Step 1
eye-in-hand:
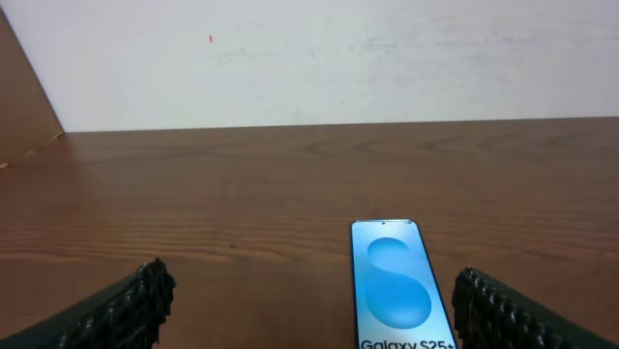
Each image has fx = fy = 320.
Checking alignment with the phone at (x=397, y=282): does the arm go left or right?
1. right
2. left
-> 1
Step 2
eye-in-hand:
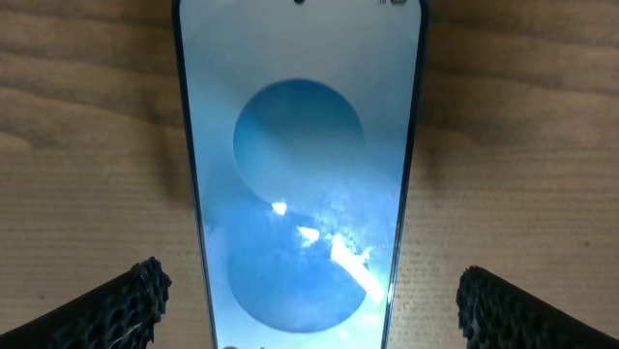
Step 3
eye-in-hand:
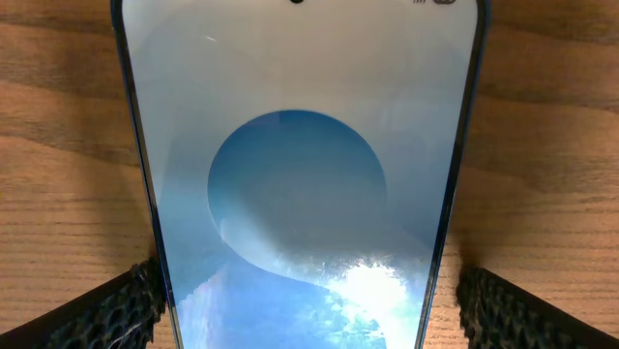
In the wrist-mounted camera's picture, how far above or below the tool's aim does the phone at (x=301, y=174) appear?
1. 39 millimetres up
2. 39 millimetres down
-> 1
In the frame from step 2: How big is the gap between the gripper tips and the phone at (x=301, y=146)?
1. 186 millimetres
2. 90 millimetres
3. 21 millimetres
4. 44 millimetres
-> 4
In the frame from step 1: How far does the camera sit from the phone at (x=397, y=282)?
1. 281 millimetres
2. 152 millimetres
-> 1
